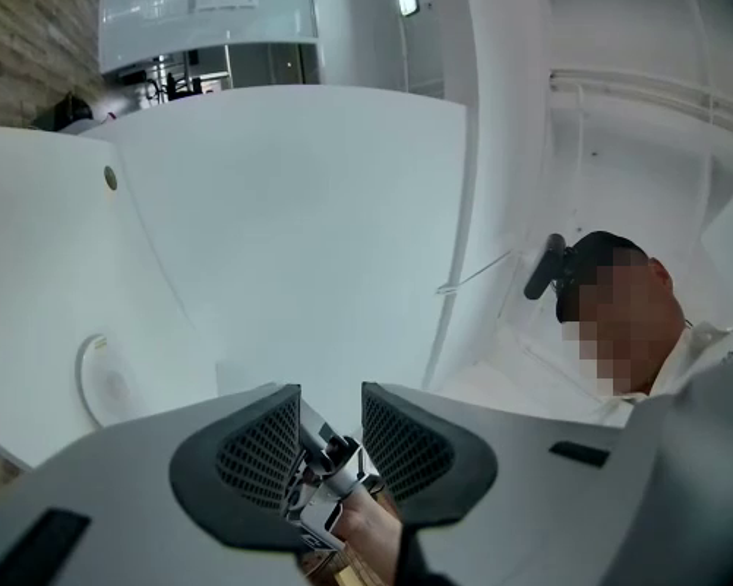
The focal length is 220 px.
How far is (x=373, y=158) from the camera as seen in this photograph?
0.739m

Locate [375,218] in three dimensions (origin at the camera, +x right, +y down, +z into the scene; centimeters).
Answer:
(4.0, -30.5, 87.1)

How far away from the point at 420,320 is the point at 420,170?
3.027ft

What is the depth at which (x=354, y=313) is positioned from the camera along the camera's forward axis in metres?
1.062

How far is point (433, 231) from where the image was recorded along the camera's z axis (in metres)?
1.118

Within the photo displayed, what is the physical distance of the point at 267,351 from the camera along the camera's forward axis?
2.870 ft

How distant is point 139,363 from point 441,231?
1291mm

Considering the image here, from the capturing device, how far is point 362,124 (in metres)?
0.651

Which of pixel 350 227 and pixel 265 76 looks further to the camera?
pixel 265 76

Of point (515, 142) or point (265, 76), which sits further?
point (265, 76)

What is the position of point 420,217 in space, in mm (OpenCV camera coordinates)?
(266, -362, 1016)

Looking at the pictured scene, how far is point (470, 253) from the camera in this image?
1.336m

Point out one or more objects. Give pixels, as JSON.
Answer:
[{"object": "plate", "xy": [106, 377]}, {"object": "person", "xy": [631, 322]}]

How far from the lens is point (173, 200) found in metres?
0.441

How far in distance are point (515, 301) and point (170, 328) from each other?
264.8 centimetres

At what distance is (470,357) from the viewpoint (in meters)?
2.349

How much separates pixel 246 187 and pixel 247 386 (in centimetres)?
86.3

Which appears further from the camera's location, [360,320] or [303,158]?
[360,320]
